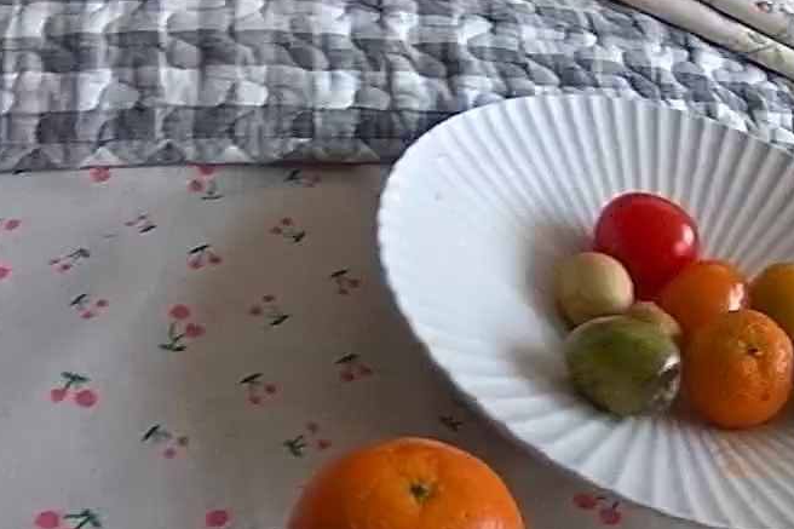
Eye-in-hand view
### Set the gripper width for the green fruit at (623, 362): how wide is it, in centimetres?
3.3

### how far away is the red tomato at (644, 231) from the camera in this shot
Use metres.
0.311

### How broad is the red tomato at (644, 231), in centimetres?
3.4

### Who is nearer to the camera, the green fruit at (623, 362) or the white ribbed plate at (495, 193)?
green fruit

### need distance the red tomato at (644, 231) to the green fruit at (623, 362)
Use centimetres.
7.3

